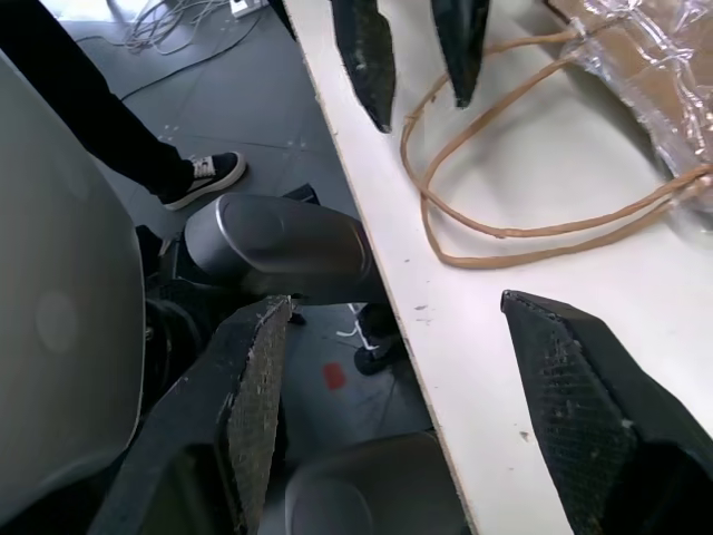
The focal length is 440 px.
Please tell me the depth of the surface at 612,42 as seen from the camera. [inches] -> 7.4
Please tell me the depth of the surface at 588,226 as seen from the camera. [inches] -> 7.1
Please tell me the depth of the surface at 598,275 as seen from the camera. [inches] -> 6.9
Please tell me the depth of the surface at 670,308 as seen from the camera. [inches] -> 6.5
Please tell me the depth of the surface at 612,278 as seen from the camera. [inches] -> 6.9
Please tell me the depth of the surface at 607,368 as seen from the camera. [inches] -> 2.6
